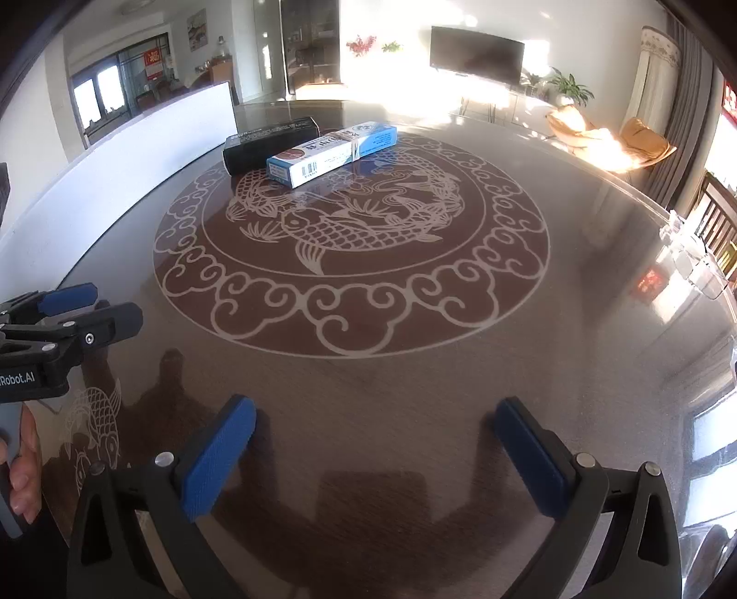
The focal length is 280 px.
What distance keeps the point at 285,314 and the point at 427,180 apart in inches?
6.99

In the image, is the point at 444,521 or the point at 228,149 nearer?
the point at 444,521

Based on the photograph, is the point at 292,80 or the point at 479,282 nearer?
the point at 479,282

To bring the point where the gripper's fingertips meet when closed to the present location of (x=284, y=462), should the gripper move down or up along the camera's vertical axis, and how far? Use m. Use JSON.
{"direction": "down", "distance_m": 0.024}

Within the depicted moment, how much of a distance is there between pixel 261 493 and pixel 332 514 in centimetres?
3.1

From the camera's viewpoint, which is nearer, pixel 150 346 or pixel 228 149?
pixel 150 346

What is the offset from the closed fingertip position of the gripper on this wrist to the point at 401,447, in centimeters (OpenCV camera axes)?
(1.0, 1.8, -2.3)

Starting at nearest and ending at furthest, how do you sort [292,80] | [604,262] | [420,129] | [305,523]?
[305,523]
[604,262]
[420,129]
[292,80]

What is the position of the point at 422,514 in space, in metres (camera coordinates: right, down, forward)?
(0.019, 0.078, 0.089)

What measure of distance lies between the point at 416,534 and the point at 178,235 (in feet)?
0.87

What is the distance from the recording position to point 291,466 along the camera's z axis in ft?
0.33

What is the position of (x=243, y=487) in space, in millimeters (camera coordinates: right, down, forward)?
(-54, 72, 93)

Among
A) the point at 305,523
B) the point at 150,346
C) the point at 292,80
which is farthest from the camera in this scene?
the point at 292,80

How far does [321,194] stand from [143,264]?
0.542 ft

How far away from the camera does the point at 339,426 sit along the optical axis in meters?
0.11

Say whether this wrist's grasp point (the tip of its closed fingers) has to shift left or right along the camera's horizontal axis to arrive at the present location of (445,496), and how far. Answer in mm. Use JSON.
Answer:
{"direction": "right", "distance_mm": 28}

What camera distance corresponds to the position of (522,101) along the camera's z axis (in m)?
1.76

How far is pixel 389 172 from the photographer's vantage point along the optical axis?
9.51 inches

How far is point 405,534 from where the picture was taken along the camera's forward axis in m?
0.08

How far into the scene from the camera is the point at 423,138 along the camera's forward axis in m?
0.31

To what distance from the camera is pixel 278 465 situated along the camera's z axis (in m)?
0.10

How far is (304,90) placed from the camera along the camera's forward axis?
2.41 meters

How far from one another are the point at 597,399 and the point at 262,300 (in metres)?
0.20

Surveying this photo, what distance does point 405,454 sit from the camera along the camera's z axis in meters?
0.10

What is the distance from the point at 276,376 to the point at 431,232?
0.445ft

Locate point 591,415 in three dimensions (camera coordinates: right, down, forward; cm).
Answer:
(11.3, 5.2, 10.7)

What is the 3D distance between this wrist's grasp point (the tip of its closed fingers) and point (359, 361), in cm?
1.7
